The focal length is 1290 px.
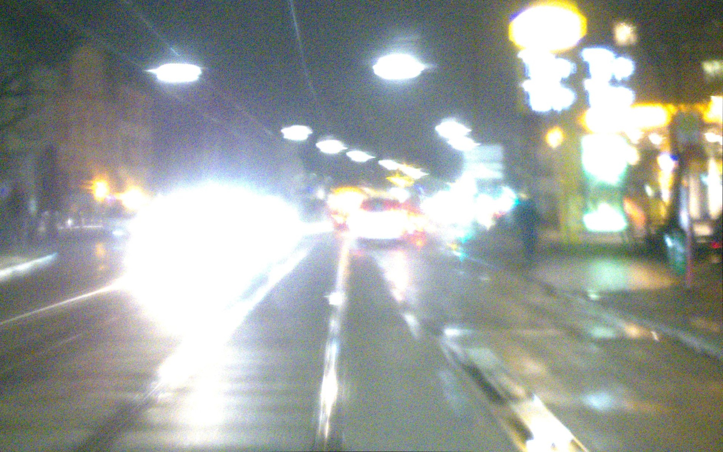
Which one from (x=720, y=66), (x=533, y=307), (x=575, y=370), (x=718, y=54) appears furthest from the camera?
(x=718, y=54)

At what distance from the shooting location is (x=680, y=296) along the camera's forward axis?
69.8ft

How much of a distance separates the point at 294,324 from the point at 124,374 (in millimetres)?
5800

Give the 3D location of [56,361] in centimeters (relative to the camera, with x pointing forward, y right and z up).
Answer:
(1318, -309, -142)

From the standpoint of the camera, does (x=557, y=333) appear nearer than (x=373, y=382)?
No

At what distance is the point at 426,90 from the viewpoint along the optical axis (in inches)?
2402

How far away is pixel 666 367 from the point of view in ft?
42.6

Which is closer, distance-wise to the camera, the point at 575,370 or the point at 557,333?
the point at 575,370

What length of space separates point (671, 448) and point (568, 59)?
36405 millimetres

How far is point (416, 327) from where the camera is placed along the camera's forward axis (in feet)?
55.7

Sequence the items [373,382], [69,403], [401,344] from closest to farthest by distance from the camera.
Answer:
1. [69,403]
2. [373,382]
3. [401,344]

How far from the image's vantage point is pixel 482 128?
200 feet

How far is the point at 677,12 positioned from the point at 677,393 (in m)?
24.2

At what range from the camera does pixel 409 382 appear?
11455 mm

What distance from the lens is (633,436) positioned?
8785mm

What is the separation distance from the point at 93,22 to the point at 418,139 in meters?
25.1

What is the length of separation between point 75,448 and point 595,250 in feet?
105

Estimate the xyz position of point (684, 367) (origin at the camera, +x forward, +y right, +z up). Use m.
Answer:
(13.02, 3.28, -1.47)

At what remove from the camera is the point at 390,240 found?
49950mm

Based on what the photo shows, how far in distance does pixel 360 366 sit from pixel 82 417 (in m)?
3.87

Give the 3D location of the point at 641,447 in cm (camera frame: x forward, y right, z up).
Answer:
(852, 186, -148)

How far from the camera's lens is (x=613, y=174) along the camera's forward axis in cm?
3764

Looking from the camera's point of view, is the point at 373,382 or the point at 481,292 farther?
the point at 481,292
